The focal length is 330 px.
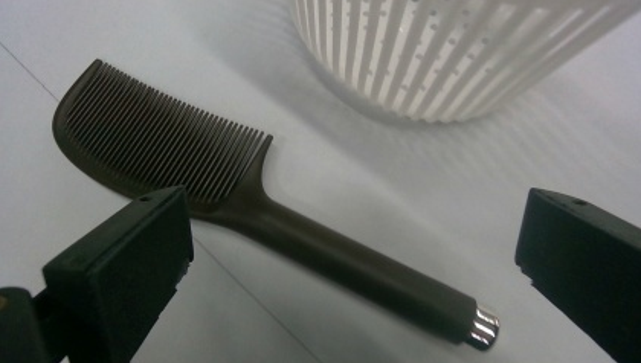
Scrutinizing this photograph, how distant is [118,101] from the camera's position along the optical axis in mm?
161

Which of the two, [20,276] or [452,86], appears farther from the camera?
[20,276]

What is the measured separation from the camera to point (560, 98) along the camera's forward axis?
0.511 ft

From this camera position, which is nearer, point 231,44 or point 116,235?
point 116,235

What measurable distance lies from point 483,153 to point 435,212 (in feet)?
0.118

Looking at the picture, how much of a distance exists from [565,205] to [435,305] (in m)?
0.061

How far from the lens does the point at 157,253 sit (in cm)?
7.6

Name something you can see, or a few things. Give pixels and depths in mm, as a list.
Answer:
- comb [251,205]: 139 mm
- basket [458,51]: 94 mm

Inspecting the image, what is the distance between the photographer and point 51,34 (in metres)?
0.175

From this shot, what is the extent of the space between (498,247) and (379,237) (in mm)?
52

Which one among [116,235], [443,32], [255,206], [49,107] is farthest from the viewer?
[49,107]

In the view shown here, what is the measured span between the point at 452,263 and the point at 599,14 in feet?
0.325

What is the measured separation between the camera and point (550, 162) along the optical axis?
0.492 feet

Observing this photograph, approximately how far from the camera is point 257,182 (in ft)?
0.472

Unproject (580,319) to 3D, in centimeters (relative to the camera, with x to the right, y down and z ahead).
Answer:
(5.9, 3.1, 7.5)

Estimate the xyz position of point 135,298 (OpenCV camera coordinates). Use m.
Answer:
(-0.038, 0.024, 0.067)

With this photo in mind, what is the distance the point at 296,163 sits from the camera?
15.5cm

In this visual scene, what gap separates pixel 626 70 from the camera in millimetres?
158
